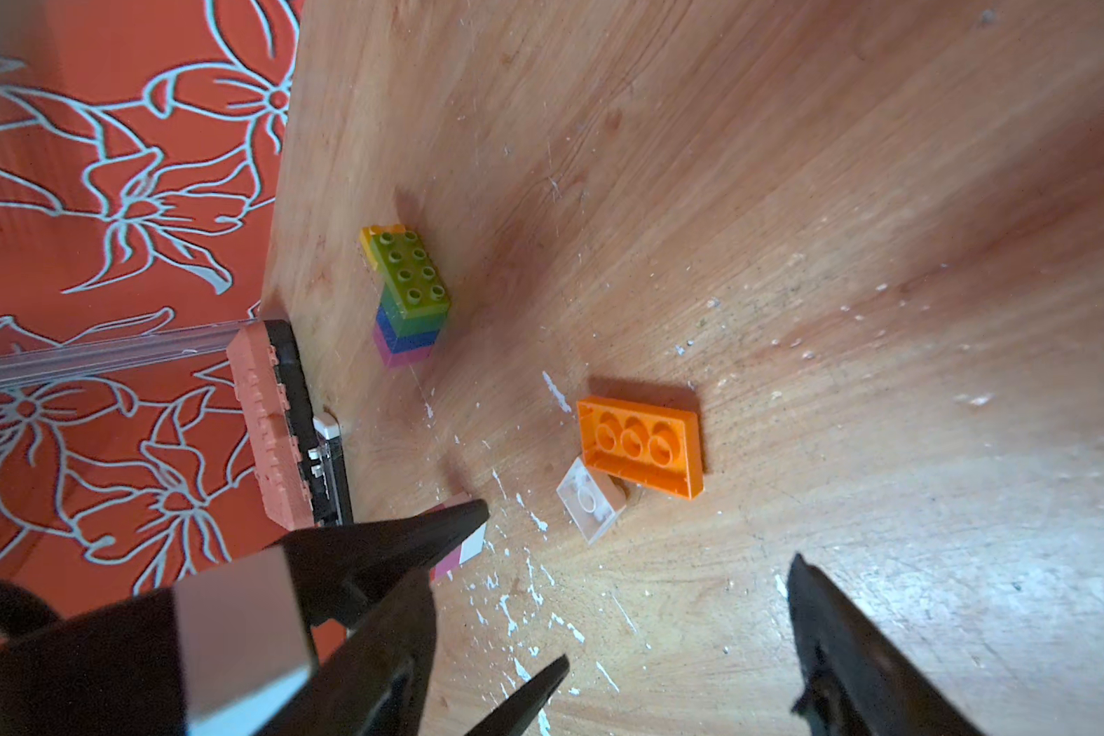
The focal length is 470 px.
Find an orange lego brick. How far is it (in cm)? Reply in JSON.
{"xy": [643, 442], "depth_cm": 20.6}
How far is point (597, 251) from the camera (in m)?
0.221
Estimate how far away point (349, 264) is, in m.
0.464
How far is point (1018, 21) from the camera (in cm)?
11.1
